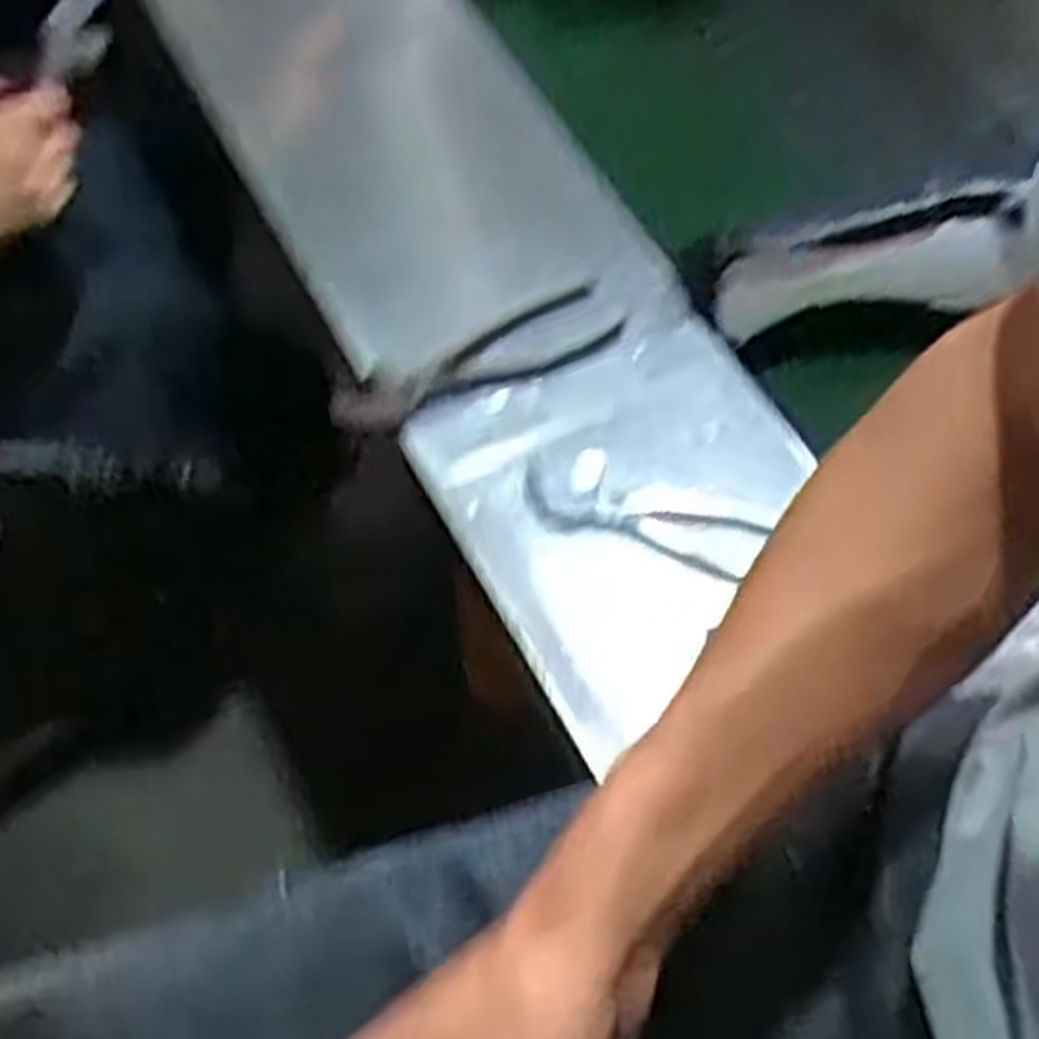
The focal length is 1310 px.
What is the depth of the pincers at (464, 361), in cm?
86.4
